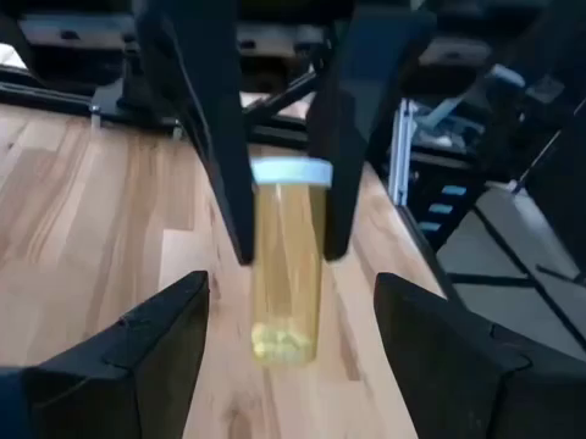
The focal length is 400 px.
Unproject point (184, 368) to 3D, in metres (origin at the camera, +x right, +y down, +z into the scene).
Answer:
(-0.022, 0.031, 0.080)

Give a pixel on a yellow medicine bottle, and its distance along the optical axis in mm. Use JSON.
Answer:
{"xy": [286, 281], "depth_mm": 120}

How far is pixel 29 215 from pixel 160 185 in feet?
0.457

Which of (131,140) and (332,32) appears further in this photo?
(131,140)

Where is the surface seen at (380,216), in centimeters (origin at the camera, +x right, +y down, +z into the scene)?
(11.6, -0.4, 54.1)

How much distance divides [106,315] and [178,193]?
180 mm

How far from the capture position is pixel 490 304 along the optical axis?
5.787 ft

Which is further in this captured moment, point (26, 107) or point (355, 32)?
point (26, 107)

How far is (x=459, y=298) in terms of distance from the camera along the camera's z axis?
465mm

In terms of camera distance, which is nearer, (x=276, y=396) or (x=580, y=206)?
(x=276, y=396)

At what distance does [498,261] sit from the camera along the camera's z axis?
2.037m

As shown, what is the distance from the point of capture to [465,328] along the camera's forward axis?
0.075 meters

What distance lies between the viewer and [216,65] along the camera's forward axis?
115 millimetres

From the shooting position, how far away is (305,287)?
0.396 ft

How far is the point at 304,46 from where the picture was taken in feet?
0.470

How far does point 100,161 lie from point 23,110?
0.143 metres

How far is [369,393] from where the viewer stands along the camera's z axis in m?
0.334

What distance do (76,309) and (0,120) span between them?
30.6 centimetres
